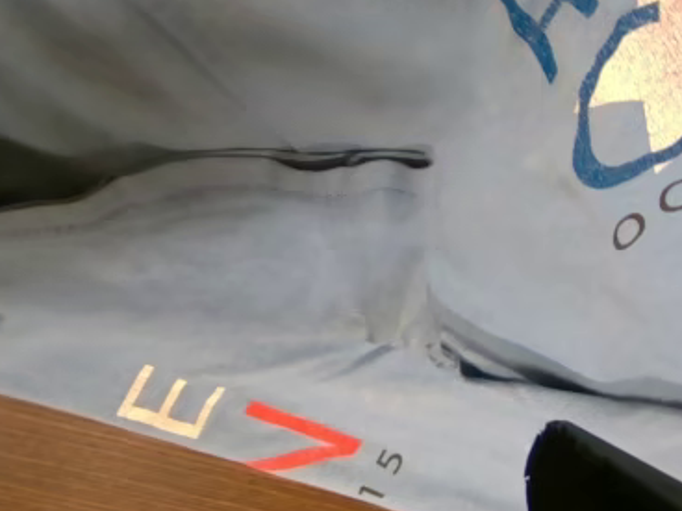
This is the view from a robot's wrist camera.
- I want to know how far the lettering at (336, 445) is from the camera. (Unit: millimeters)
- about 257 mm
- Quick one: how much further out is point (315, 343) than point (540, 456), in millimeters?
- about 122 mm
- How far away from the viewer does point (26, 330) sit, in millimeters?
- about 181 mm
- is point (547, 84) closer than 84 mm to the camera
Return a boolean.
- false
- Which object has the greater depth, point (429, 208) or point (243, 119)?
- point (429, 208)
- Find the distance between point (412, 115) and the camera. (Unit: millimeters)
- about 182 mm
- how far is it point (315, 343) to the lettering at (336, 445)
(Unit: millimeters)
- about 59 mm
